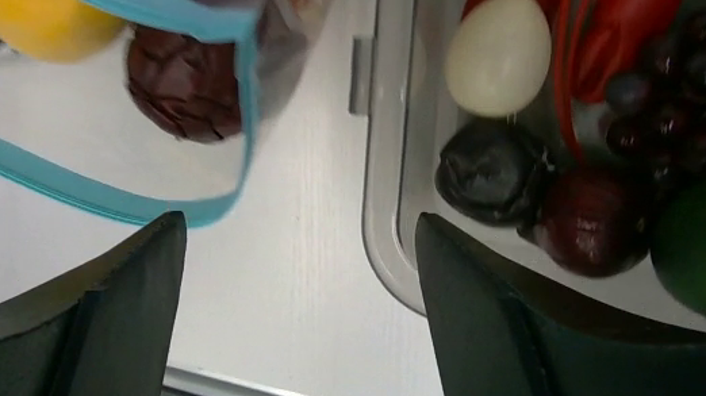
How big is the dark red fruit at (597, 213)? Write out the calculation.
True size ≈ 4.8 cm
Opposite edges: (581, 273), (610, 170)
Apparent size = √((610 − 581)² + (273 − 170)²) = 107 px
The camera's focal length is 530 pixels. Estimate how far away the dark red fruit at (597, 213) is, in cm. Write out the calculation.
Distance = focal length × true size ÷ apparent size = 530 × 4.8 ÷ 107 = 23.8 cm
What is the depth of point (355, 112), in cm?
22.6
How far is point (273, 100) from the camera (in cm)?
35.0
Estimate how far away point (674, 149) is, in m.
0.229
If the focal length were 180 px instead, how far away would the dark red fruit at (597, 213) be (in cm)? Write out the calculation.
Distance = focal length × true size ÷ apparent size = 180 × 4.8 ÷ 107 = 8.1 cm
